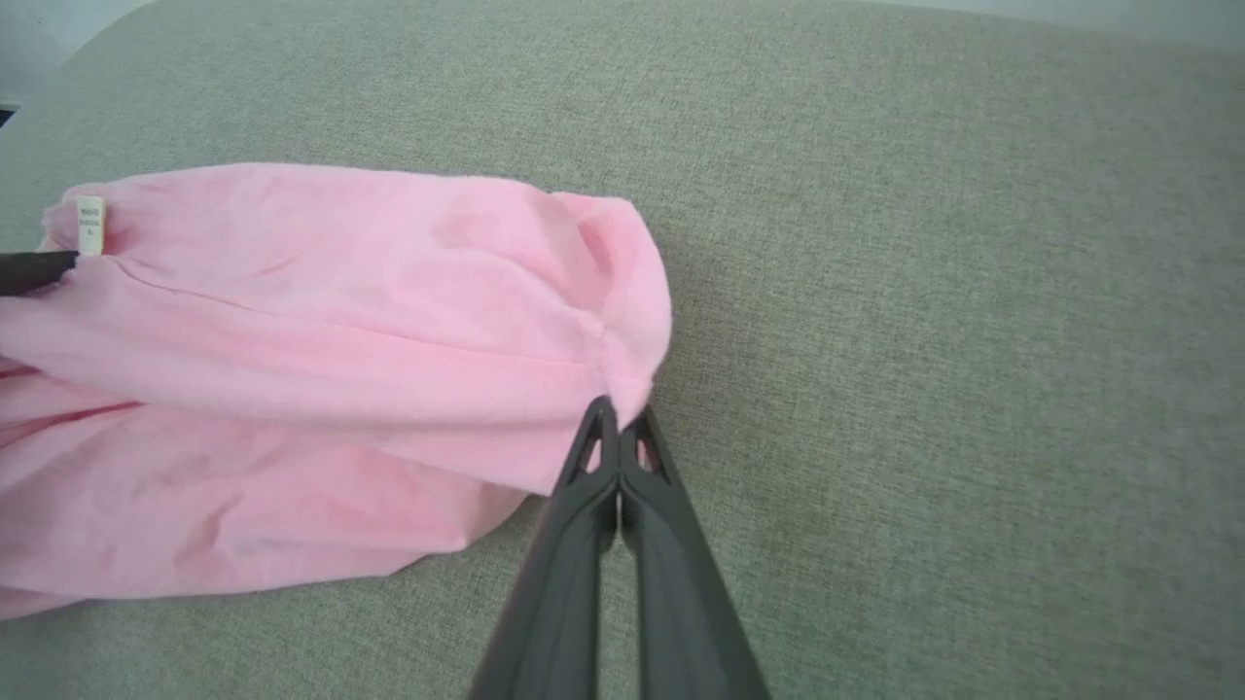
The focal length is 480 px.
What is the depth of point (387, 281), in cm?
14.7
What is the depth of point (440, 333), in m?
0.14
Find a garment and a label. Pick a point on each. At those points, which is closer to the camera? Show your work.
Garment: at (291, 321), depth ≈ 15.0 cm
Label: at (88, 225), depth ≈ 18.6 cm
Depths: 15.0 < 18.6
Closer to the camera: garment
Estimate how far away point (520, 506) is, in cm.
16.2
